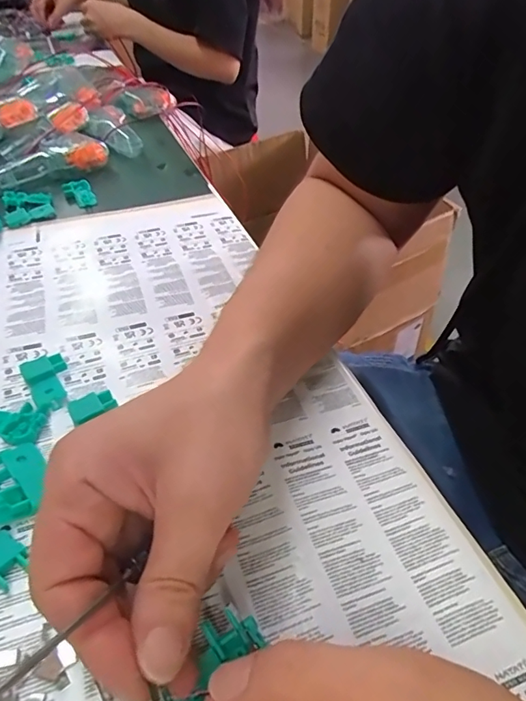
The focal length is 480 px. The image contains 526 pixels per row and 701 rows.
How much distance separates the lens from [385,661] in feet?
0.45

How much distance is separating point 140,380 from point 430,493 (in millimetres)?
181

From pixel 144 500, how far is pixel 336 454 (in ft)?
0.40

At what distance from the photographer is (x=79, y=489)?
165 millimetres

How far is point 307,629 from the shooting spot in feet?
0.65

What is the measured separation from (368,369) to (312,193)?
152mm

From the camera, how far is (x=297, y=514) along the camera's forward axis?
23.5 cm

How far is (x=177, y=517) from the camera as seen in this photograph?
0.17 meters

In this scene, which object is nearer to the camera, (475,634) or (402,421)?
(475,634)

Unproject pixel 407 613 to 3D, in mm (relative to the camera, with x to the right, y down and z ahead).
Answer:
(61, 111, 203)

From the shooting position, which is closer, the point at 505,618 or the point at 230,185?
the point at 505,618

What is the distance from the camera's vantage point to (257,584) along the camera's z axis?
213 mm

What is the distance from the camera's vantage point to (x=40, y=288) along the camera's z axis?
0.37m

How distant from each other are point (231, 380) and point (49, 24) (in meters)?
1.34

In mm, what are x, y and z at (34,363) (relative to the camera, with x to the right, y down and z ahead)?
(-144, 8, 304)

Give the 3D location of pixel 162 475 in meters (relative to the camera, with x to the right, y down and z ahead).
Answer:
(-0.036, 0.045, 0.172)

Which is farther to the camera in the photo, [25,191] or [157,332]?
[25,191]

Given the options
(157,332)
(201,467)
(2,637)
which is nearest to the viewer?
(201,467)

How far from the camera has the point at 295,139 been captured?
1073 millimetres

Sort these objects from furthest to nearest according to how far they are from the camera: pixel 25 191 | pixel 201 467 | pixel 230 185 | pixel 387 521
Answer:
1. pixel 230 185
2. pixel 25 191
3. pixel 387 521
4. pixel 201 467

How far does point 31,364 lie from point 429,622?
0.26 meters

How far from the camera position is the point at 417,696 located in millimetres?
128

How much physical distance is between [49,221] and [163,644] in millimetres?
402
